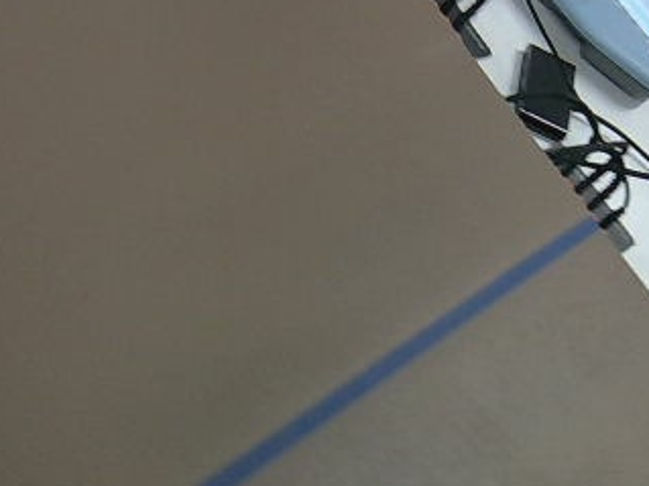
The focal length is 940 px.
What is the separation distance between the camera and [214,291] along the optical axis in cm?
44.1

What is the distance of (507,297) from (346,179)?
0.107m

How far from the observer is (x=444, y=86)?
55.0cm

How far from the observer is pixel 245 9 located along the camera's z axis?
1.706ft

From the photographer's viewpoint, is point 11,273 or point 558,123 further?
point 558,123

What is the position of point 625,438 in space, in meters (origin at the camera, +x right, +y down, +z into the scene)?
(0.161, 0.104, 0.490)

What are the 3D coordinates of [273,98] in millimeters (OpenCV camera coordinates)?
(-26, -75, 502)

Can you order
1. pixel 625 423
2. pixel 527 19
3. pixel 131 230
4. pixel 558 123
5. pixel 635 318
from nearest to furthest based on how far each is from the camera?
pixel 131 230 → pixel 625 423 → pixel 635 318 → pixel 558 123 → pixel 527 19

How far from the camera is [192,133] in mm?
474

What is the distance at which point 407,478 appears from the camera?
434 mm

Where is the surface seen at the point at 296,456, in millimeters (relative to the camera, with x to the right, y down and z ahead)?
(-13, 96, 419)

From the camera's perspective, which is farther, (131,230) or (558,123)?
(558,123)

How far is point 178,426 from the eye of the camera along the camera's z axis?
0.406m

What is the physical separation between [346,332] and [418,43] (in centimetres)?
19.3

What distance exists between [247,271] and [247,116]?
87mm

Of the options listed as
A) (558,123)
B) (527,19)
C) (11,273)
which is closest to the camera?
(11,273)

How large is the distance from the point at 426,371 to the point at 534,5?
1.344 ft

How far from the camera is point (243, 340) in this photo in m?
0.435

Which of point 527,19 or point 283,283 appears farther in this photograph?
point 527,19

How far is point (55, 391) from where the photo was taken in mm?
395

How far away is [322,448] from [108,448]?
9.5cm

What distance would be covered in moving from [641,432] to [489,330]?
0.338ft

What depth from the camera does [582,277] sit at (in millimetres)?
527
